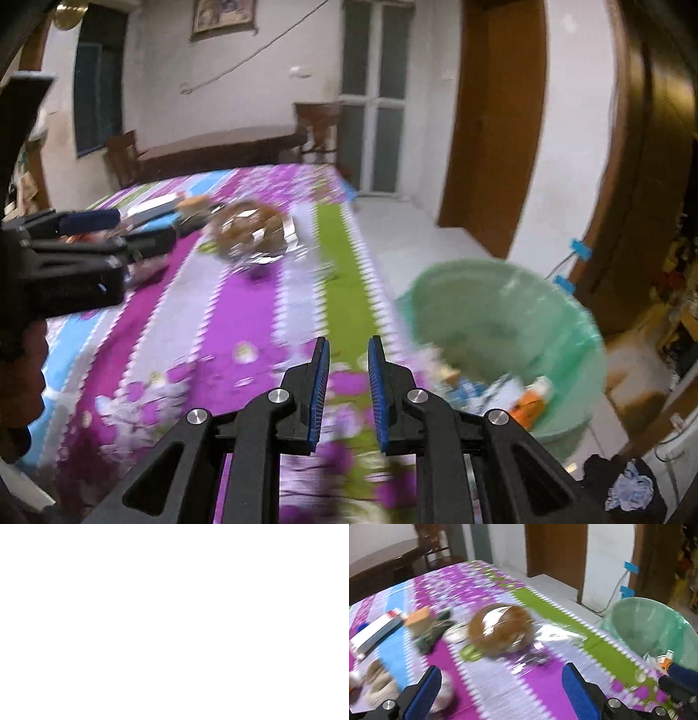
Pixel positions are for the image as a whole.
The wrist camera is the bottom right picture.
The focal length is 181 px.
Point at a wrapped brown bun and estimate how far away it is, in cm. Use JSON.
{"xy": [500, 630], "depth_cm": 23.7}
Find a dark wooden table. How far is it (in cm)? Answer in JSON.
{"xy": [374, 568], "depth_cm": 91.3}
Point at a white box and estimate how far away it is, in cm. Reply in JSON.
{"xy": [377, 633], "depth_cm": 29.1}
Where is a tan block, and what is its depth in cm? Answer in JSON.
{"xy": [418, 615], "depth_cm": 29.6}
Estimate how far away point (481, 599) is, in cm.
38.7
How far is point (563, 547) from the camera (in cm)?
180.4
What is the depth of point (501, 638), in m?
0.234
